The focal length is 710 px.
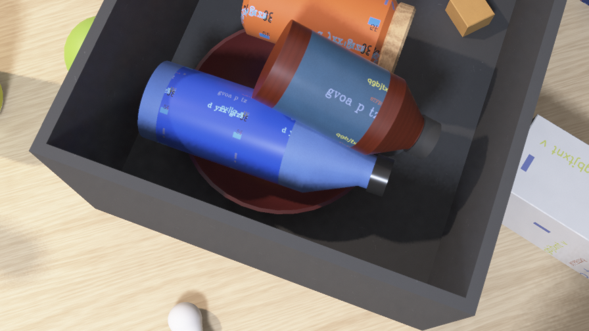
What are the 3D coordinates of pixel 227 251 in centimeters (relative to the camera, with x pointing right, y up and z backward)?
(-5.3, -6.9, -56.8)

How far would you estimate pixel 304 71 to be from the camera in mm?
464

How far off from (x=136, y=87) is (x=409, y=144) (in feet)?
0.77

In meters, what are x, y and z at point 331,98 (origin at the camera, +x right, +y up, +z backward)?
(0.025, 0.044, -0.470)

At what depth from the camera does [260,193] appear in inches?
23.91

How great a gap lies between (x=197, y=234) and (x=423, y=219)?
20.2cm

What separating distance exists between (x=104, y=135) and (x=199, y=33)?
16.0cm

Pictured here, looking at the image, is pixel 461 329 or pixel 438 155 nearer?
pixel 461 329

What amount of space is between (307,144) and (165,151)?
0.17m

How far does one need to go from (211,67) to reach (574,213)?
320 mm

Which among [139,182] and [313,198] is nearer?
[139,182]

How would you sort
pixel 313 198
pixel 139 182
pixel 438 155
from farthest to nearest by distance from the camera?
pixel 438 155 → pixel 313 198 → pixel 139 182

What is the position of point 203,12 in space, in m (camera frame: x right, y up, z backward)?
(-0.086, 0.145, -0.673)

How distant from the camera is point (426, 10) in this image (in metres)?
0.68

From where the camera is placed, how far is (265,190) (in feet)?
2.01

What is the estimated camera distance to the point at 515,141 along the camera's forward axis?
466 millimetres

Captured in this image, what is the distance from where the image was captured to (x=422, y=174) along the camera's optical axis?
2.075ft

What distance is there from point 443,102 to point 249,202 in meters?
0.21

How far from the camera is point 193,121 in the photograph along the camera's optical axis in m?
0.53

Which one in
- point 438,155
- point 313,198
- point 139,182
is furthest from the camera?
point 438,155

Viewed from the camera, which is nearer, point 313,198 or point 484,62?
point 313,198

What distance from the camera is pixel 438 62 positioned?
663 mm

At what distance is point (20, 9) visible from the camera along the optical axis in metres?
0.67
